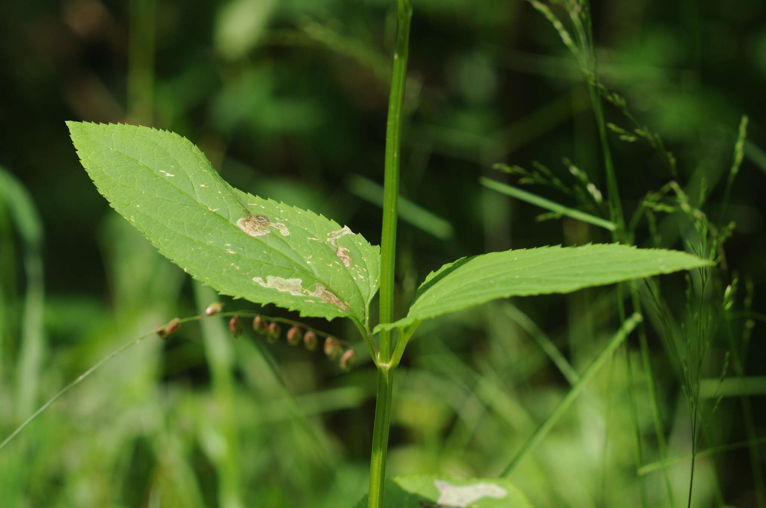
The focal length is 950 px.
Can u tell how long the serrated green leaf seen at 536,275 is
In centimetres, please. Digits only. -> 8.0
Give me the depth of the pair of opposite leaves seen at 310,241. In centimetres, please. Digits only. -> 25.9
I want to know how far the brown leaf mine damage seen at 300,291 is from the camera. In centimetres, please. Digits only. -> 24.5
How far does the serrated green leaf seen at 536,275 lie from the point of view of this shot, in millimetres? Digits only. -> 224
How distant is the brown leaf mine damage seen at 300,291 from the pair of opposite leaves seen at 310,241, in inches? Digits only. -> 0.8
